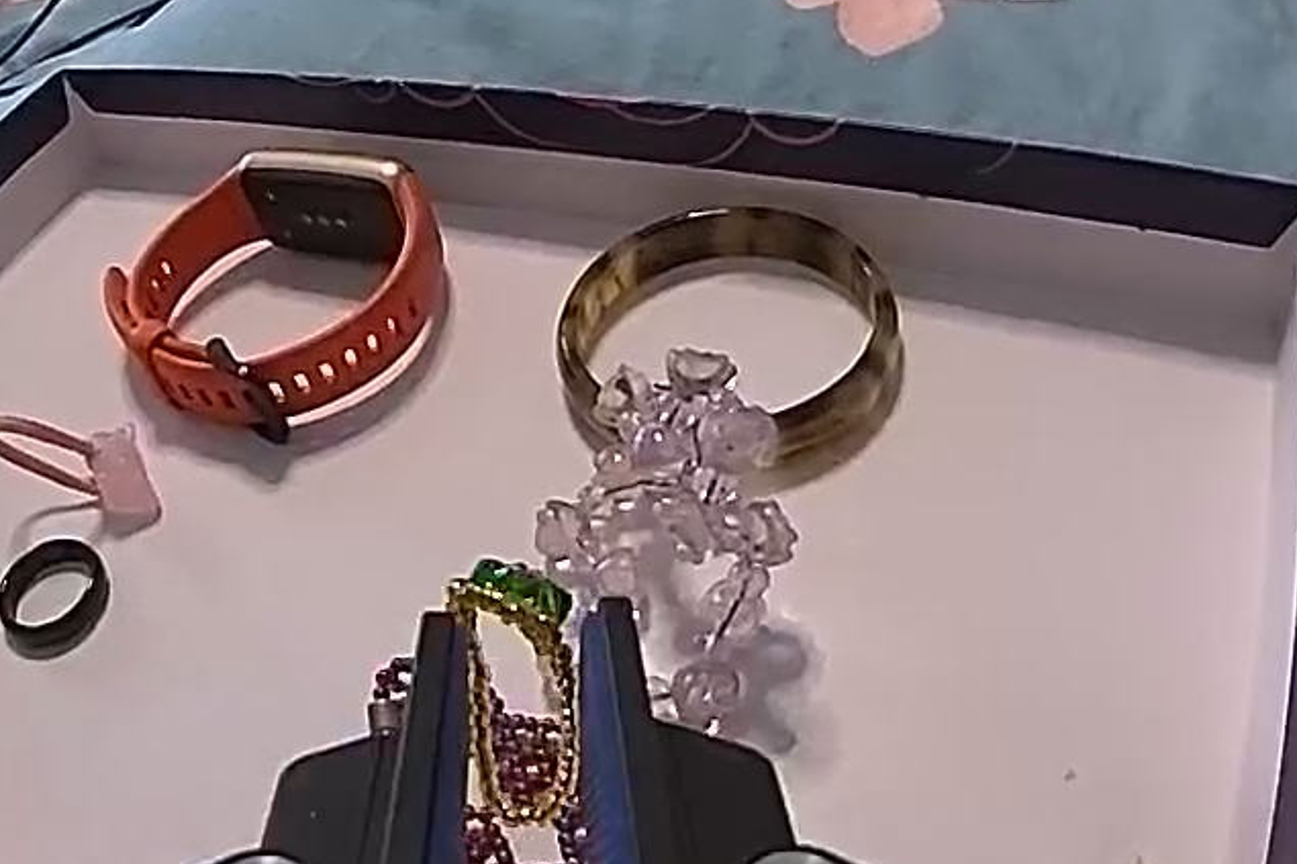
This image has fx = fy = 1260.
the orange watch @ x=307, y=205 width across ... 6.6 centimetres
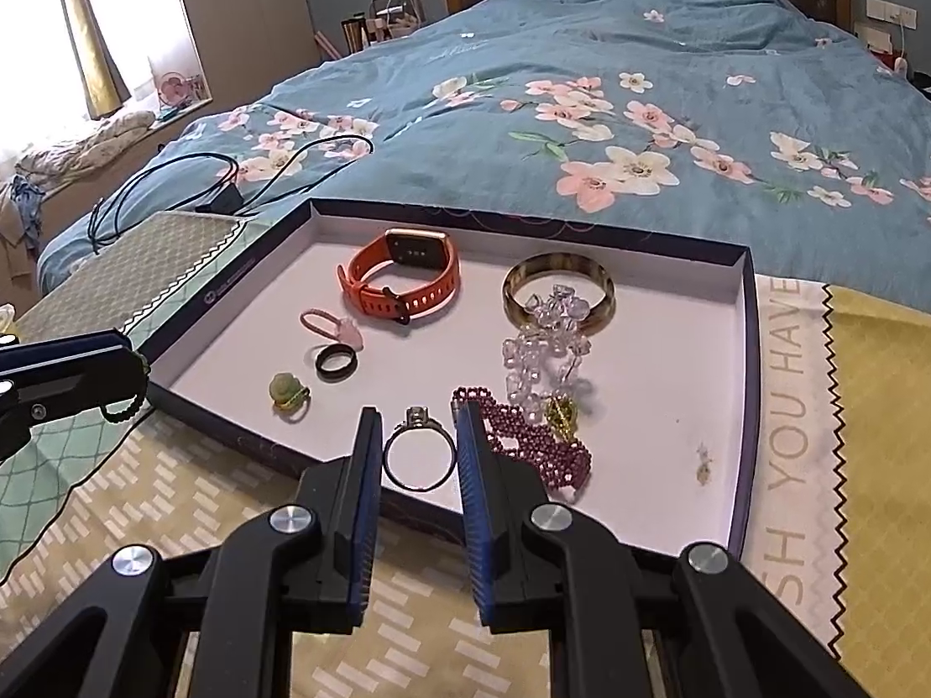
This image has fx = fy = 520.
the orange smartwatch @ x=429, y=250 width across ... 6.9 centimetres
